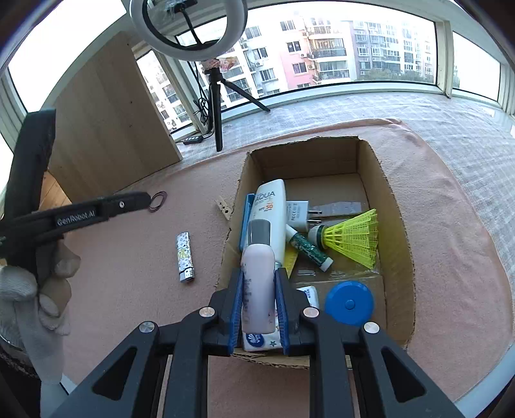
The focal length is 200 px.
(1) If you covered the left half of this photo with your hand, would most of the yellow-green shuttlecock still be visible?
Solution: yes
(2) Knock the small white bottle @ [258, 258] into the yellow-green shuttlecock: which way does the yellow-green shuttlecock go on camera, left or right?
Solution: right
